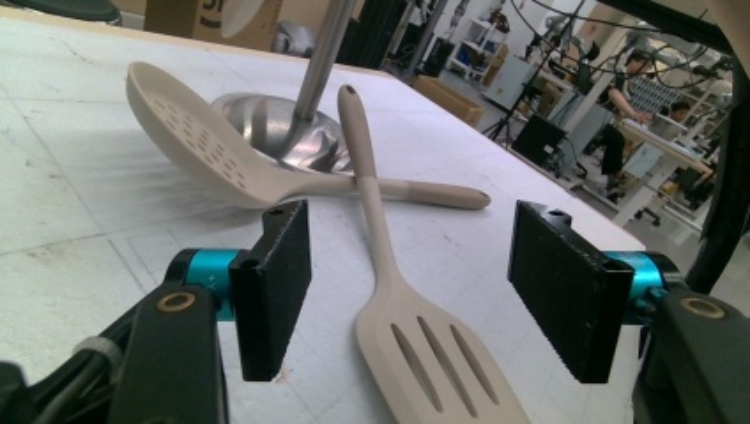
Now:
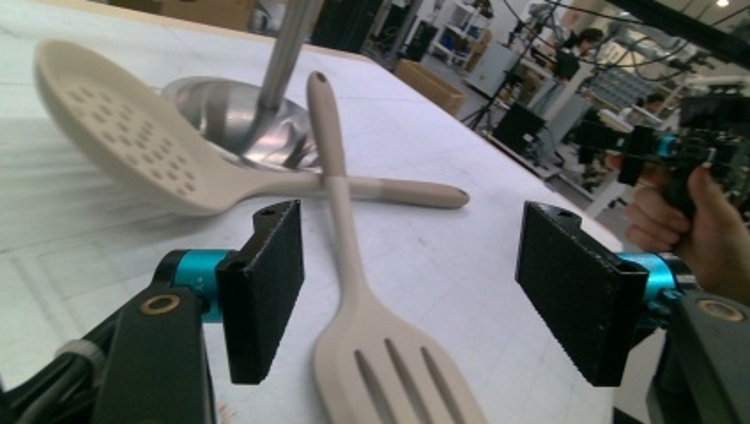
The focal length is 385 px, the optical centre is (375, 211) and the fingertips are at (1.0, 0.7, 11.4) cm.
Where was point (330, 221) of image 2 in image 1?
[363, 217]
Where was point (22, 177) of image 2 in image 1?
[107, 177]
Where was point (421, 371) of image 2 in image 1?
[452, 345]
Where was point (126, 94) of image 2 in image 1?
[186, 107]
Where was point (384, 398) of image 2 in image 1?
[420, 365]
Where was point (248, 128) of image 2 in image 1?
[286, 136]
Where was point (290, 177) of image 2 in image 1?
[326, 179]
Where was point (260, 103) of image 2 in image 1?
[296, 114]
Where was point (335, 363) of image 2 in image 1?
[374, 334]
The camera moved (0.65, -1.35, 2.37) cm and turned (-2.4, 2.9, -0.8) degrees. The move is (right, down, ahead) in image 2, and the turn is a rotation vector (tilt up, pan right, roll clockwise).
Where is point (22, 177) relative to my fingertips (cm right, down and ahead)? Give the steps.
Match in image 1: (107, 177)
Lens distortion: small
Corrected for the turn = (107, 177) rotated by (2.4, -2.9, 0.8) degrees = (76, 155)
Shift in x = 76 - 22 = 54 px
Pixels from centre = 76 - 375 = -299 px
Depth = (focal length * move right - pixels from centre * move ahead) / shift = (385 * 0.65 - (-299) * 2.37) / 54 = (250.25 - (-708.63)) / 54 = 958.88 / 54 = 17.8 cm
Right of the camera ≈ -16.5 cm
Down from the camera ≈ -1.6 cm
From the fingertips = (right, down, depth) - fingertips = (-16.5, -1.6, 17.8) - (1.0, 0.7, 11.4) = (-17.5, -2.3, 6.4) cm
If I closed now, would that point be between the fingertips? no
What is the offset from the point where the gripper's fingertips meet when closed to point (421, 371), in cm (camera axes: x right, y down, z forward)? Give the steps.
Match in image 1: (452, 345)
Lens distortion: small
Corrected for the turn = (452, 345) rotated by (2.4, -2.9, 0.8) degrees = (429, 327)
Shift in y = 327 - 371 = -44 px
Pixels from centre = 327 - 211 = 116 px
Depth = (focal length * move down - pixels from centre * move ahead) / shift = (385 * (-1.35) - 116 * 2.37) / (-44) = (-519.75 - 274.92) / (-44) = -794.67 / (-44) = 18.1 cm
Right of the camera = (x - centre x) * depth / focal length = (421 - 375) * 18.1 / 385 = 2.2 cm
Down from the camera = (y - centre y) * depth / focal length = (371 - 211) * 18.1 / 385 = 7.5 cm
From the fingertips = (right, down, depth) - fingertips = (2.2, 7.5, 18.1) - (1.0, 0.7, 11.4) = (1.2, 6.8, 6.7) cm
If I closed now, would that point be between the fingertips? no
